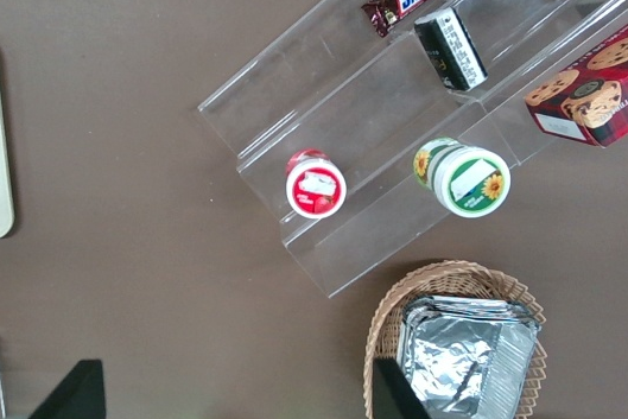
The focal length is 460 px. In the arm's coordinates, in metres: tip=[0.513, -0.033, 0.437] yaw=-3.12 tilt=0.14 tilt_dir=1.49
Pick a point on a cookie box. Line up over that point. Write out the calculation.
Cookie box: at (589, 103)
Where the gripper would land: (265, 166)
Gap right in the picture ~ 0.249 m
Gap up in the picture ~ 0.071 m
Picture right, in the arm's axes = (cos(yaw), sin(yaw)) = (cos(-3.12), sin(-3.12)) = (-1.000, -0.022)
Picture up, in the arm's axes = (-sin(yaw), cos(yaw)) = (0.022, -1.000)
Move = gap right * picture right + gap up * picture up = 0.249 * (-1.000, -0.022) + 0.071 * (0.022, -1.000) = (-0.247, -0.076) m
Target = tip + move = (0.513, -0.033) + (-0.247, -0.076) = (0.266, -0.109) m
Length of the move = sqrt((-0.247)**2 + (-0.076)**2) = 0.258 m
Lined up already (within 0.02 m)? 0.258 >= 0.02, so no
